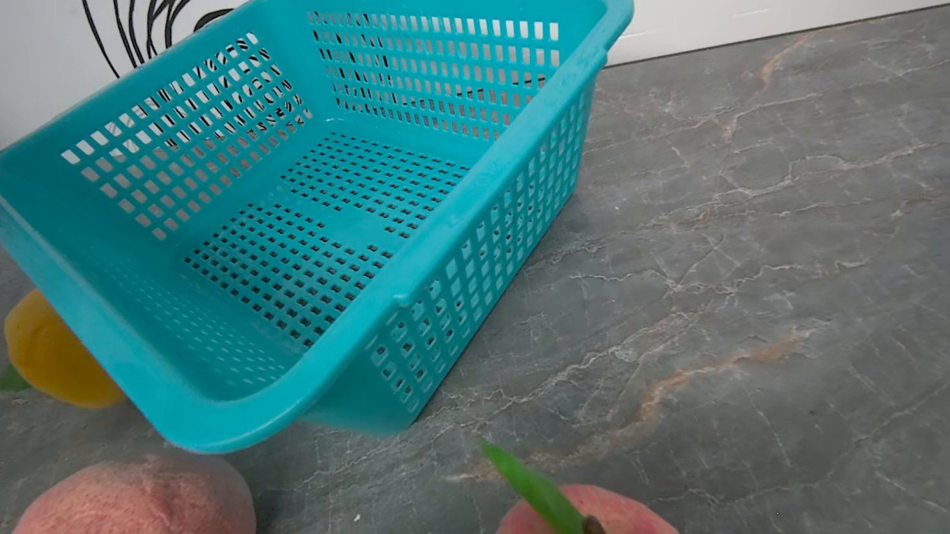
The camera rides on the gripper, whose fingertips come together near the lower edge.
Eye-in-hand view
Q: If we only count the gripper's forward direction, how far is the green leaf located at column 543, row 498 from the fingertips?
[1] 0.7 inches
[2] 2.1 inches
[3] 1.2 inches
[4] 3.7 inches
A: [1] 0.7 inches
